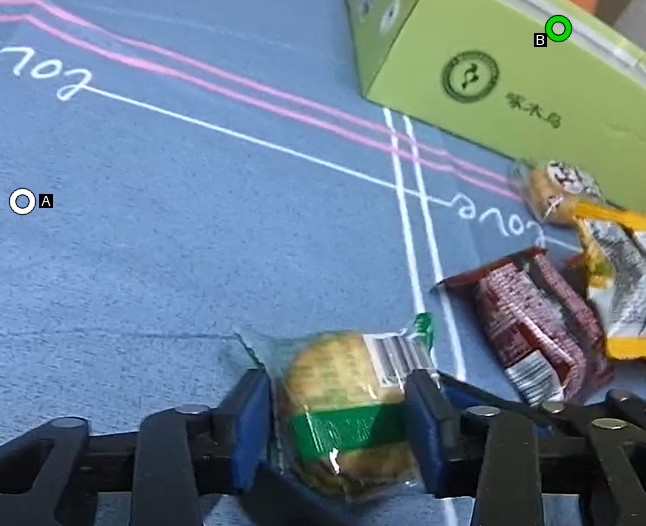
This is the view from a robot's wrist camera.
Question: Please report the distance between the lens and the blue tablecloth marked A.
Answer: Its depth is about 18.1 cm.

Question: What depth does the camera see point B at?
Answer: I'd estimate 44.1 cm.

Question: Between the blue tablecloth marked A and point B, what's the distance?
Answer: They're about 44.4 cm apart.

